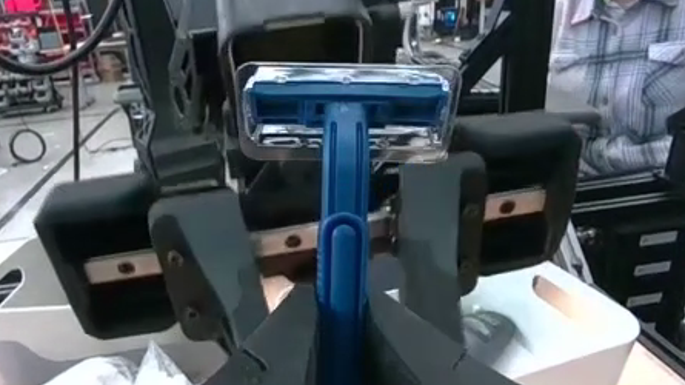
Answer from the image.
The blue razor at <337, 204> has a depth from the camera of 4 inches.
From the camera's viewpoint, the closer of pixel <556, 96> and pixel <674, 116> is pixel <674, 116>.
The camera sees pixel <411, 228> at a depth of 6 inches.
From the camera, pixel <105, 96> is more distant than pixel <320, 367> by 189 inches.
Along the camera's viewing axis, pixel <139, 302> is 7 inches out.
